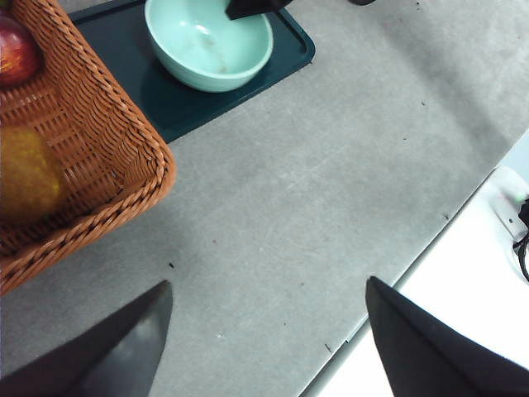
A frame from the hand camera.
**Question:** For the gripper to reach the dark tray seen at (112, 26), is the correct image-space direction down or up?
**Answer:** up

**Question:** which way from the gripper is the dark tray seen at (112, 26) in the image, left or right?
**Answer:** left

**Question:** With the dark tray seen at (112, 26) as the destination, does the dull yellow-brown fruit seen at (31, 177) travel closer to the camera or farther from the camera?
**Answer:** farther

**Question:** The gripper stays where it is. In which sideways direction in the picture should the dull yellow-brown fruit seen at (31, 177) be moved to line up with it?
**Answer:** right

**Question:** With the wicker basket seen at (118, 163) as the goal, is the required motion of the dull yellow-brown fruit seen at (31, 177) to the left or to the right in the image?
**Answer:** right

